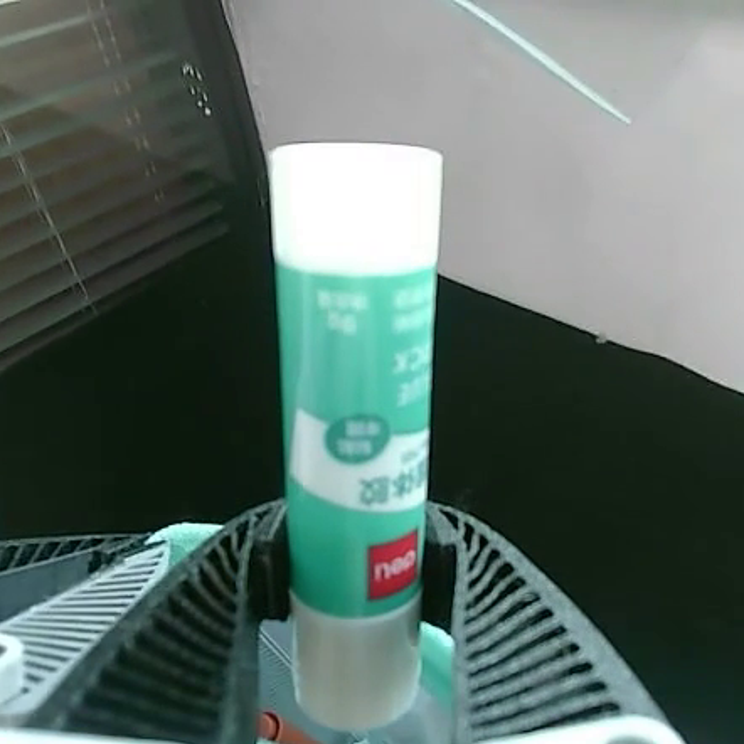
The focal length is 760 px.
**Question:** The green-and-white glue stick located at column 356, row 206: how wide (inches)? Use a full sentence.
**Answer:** The real-world width of the green-and-white glue stick located at column 356, row 206 is close to 0.9 inches.

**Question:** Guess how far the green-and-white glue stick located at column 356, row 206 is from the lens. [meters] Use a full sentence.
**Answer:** The estimated depth of the green-and-white glue stick located at column 356, row 206 from the camera is 0.098 meters.

